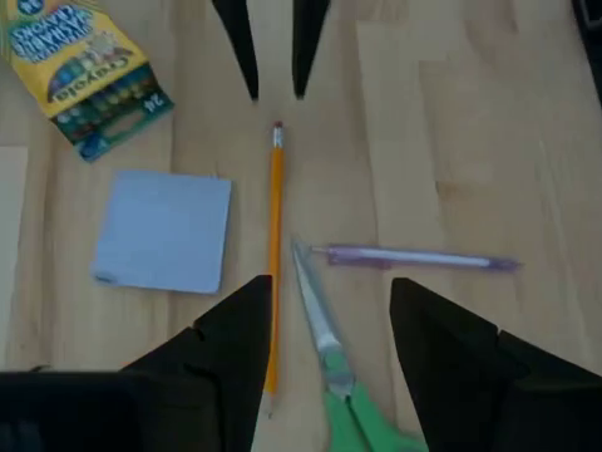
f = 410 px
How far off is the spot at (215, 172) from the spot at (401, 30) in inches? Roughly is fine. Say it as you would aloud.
eight inches
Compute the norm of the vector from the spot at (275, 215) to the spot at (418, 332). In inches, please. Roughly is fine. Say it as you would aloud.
eight inches
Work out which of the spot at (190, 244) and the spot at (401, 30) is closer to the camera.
the spot at (190, 244)
